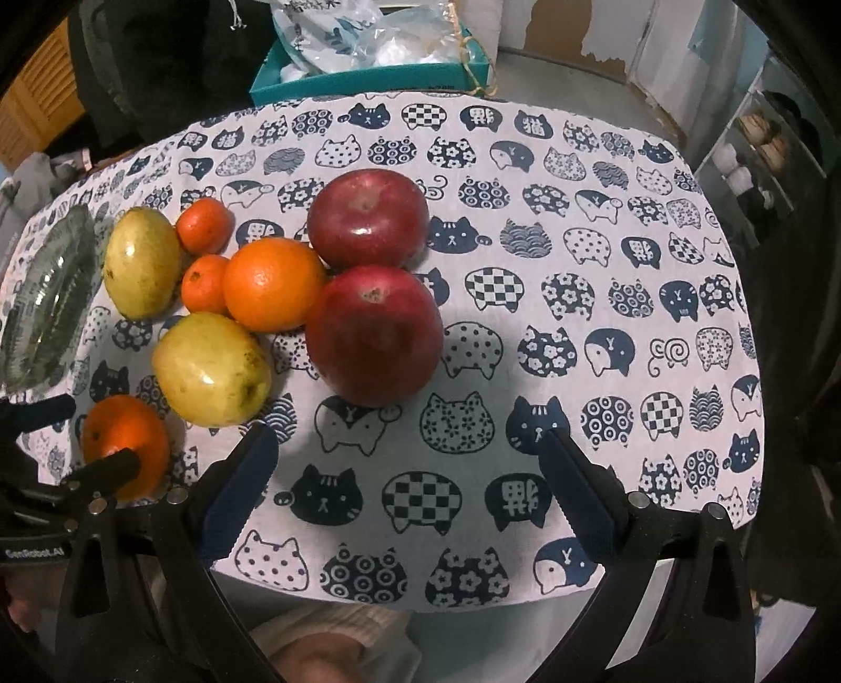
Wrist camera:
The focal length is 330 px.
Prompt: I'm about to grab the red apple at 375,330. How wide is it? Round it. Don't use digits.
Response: Six centimetres.

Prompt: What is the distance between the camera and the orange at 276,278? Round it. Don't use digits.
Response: Fifteen centimetres.

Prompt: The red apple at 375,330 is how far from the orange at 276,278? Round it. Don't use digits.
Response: Six centimetres.

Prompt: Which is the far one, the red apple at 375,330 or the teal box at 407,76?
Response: The teal box.

